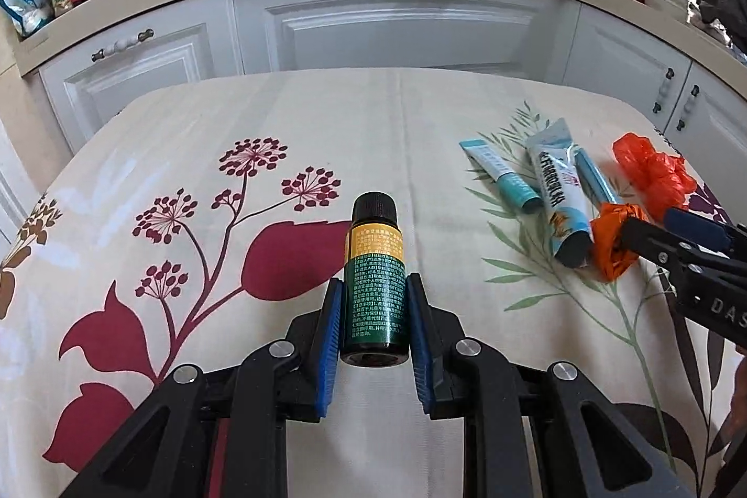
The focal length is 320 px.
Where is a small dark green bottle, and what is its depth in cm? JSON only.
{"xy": [376, 337], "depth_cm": 9.4}
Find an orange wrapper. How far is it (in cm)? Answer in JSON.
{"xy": [612, 259], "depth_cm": 15.0}
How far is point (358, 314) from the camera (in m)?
0.100
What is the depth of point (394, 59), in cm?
60.3
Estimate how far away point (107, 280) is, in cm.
15.2
